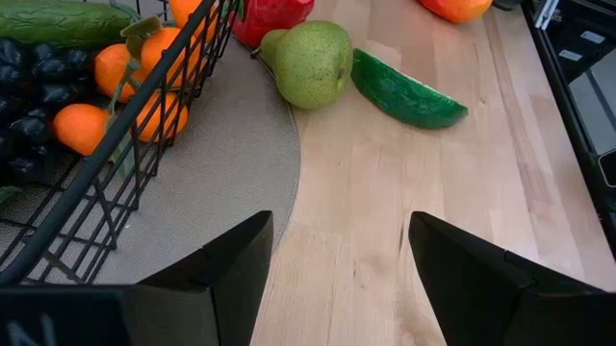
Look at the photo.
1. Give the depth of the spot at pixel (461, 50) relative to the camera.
Estimated at 451 millimeters.
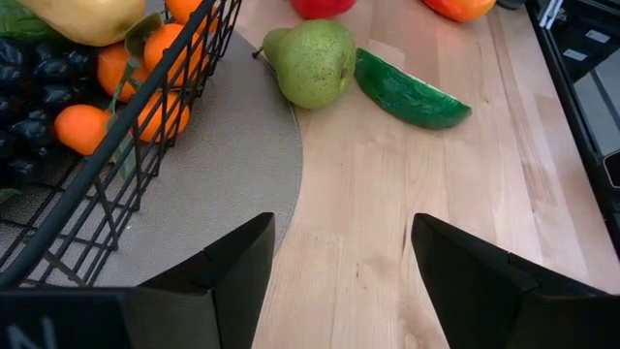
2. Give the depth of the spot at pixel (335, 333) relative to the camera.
Estimated at 212 millimeters.
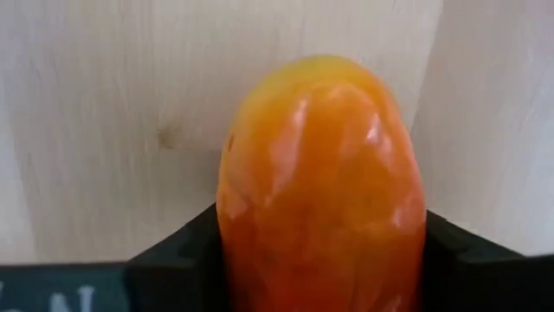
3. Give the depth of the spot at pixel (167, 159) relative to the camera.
Estimated at 92 millimeters.
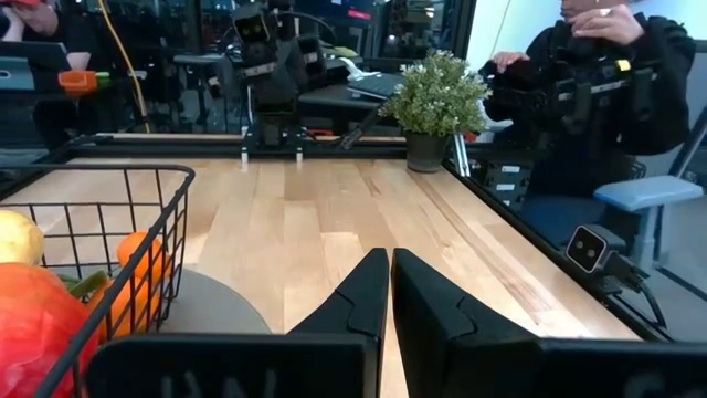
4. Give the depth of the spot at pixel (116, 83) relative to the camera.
Estimated at 2361 millimeters.
